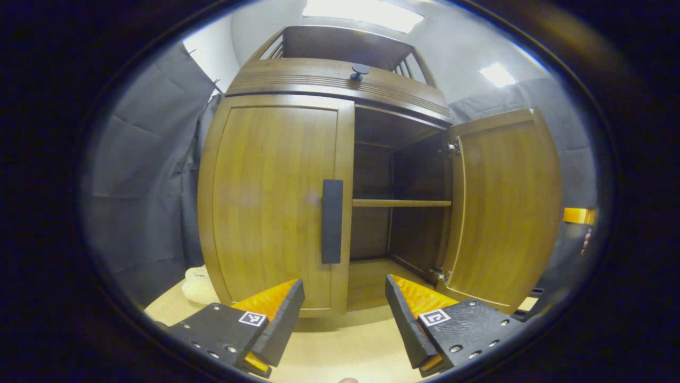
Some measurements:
Q: Tell me how far into the scene the matching honey-brown panel located at (271, 202) sits, measured from the camera. Measure in m.
A: 0.067
Q: Guess how far point (279, 103) is from the lens. Measure in m.
A: 0.067
Q: What depth does the camera see point (288, 152) at in m?
A: 0.068
Q: Would the wooden double-door shoe cabinet located at (340, 90) be more than 0.05 m from the camera in this shot? Yes or no?
A: yes
Q: Give me the range from the camera to point (337, 102). Measure in m.
A: 0.074
